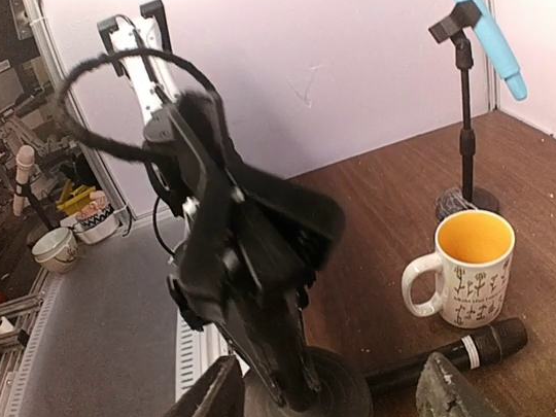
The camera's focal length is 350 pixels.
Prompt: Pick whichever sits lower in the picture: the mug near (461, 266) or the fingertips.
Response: The fingertips are lower in the picture.

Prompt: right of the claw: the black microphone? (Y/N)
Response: Y.

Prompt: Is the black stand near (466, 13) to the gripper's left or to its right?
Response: Looks like right.

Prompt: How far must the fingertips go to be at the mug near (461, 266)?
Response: I estimate 262mm.

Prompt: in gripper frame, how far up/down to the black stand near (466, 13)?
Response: The gripper should go 132mm up.

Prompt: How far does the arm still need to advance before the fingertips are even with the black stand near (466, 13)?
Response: Close to 358mm.

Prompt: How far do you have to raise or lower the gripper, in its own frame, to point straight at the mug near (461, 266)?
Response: Move 112mm down.

